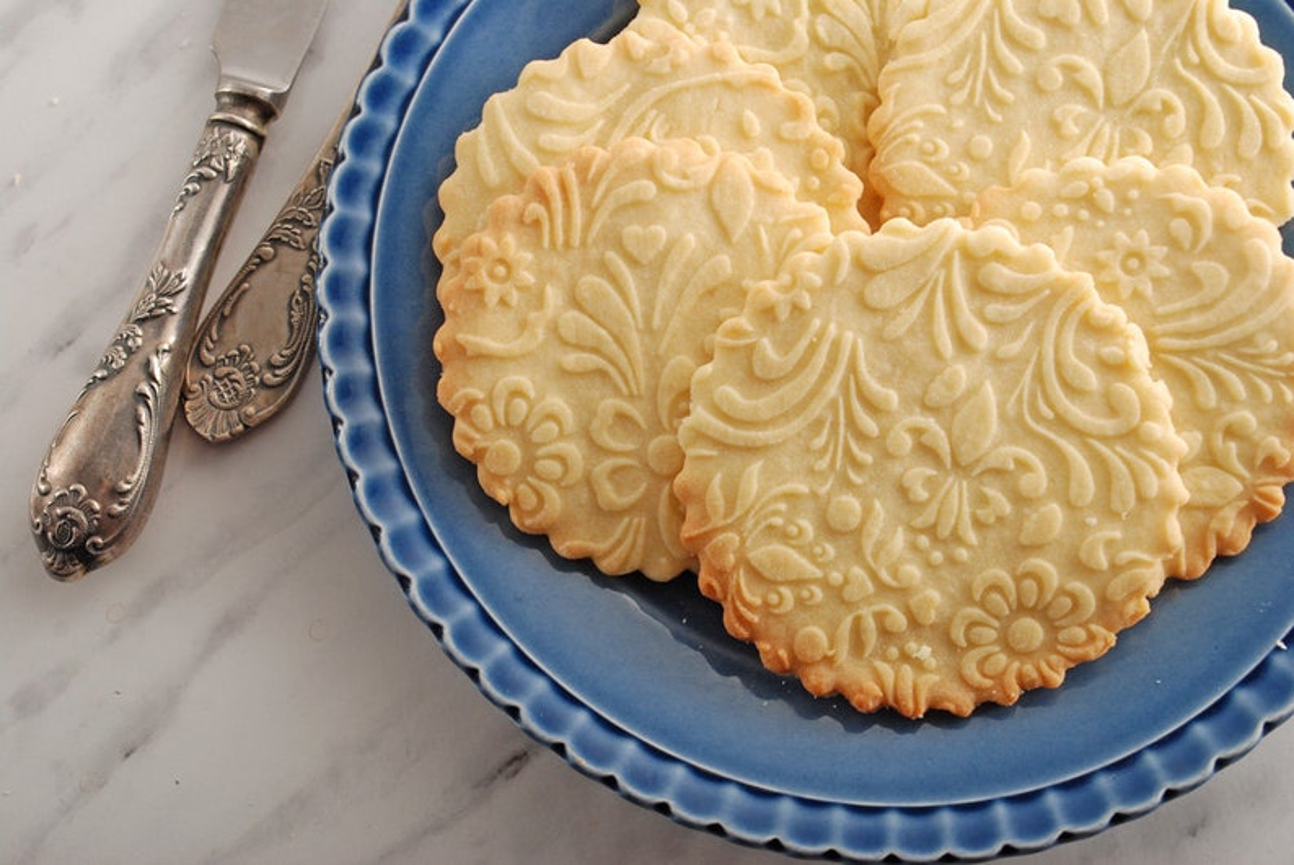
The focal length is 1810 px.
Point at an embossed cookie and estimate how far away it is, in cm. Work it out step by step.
Position in the image: (929, 469)
Opposite edges: (685, 455), (1183, 489)
Size in the image = sqrt((1183 - 685)^2 + (489 - 455)^2) = 499 px
Actual size: about 7.7 cm
Depth = focal length * actual size / size in the image = 1810 * 7.7 / 499 = 27.9 cm
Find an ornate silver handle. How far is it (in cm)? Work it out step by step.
Position in the image: (144, 367)
Opposite edges: (61, 577), (251, 98)
Size in the image = sqrt((251 - 61)^2 + (577 - 98)^2) = 515 px
Actual size: about 9.1 cm
Depth = focal length * actual size / size in the image = 1810 * 9.1 / 515 = 32.0 cm
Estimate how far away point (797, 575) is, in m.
0.282
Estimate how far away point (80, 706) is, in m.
0.325
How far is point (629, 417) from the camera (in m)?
0.289
